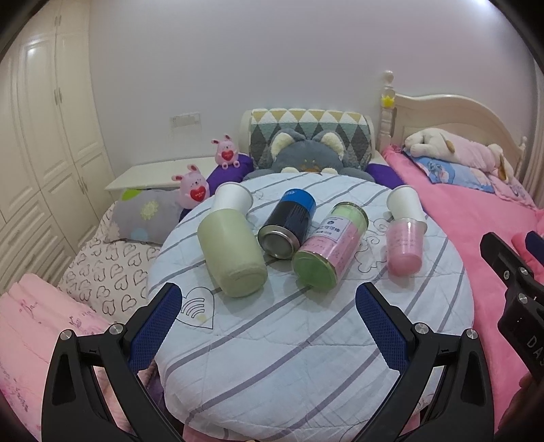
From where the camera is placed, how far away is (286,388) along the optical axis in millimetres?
159

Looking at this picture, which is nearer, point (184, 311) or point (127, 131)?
point (184, 311)

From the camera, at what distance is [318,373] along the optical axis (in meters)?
0.169

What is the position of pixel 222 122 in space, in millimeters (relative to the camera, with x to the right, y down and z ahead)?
(-282, -650, 1208)

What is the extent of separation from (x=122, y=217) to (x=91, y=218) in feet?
2.648

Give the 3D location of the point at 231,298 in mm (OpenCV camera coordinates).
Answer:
(-45, 95, 251)

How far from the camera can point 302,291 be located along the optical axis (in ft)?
0.841

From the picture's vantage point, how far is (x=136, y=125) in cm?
126.9

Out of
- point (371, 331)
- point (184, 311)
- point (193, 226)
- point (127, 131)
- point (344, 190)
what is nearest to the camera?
point (371, 331)

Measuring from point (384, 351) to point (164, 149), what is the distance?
1.679 meters

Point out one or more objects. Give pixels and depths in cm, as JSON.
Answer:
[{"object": "pale green cup", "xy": [232, 251], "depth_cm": 24.2}, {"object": "pink-and-green can", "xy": [328, 250], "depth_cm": 23.0}, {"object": "white paper cup", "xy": [232, 198], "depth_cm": 33.4}, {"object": "grey plush cat", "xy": [306, 156], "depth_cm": 90.6}, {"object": "pink cup", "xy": [405, 246], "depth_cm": 23.4}, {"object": "blue-capped dark can", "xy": [287, 224], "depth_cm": 27.7}]

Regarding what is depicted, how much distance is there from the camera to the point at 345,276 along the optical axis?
0.269 m

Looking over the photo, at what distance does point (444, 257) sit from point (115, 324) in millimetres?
424

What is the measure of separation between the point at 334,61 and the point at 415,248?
1138mm

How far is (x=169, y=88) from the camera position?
42.45 inches

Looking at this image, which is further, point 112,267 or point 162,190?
point 162,190

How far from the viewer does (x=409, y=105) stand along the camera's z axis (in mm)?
866

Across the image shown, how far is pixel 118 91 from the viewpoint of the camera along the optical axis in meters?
1.076
